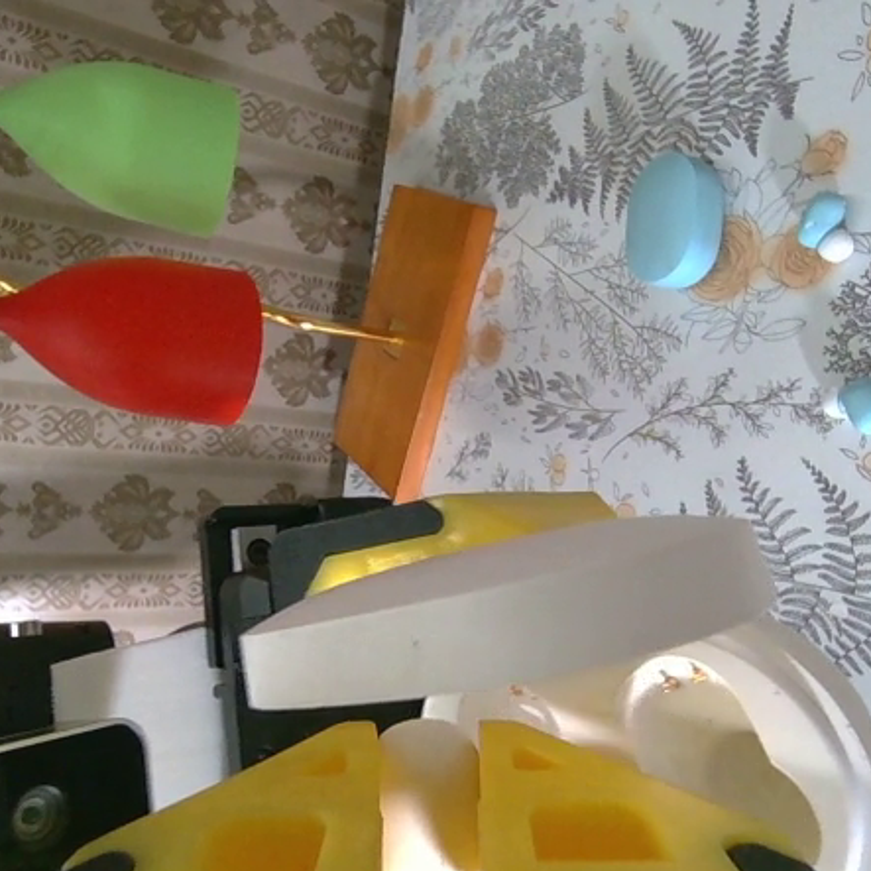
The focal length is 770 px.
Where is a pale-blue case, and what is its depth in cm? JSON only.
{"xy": [679, 221], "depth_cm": 33.7}
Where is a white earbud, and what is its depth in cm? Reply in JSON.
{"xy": [433, 807], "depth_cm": 8.6}
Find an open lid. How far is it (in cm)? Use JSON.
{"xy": [512, 610], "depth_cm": 8.9}
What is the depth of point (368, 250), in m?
0.73
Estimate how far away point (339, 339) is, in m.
0.73
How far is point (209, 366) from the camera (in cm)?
37.1
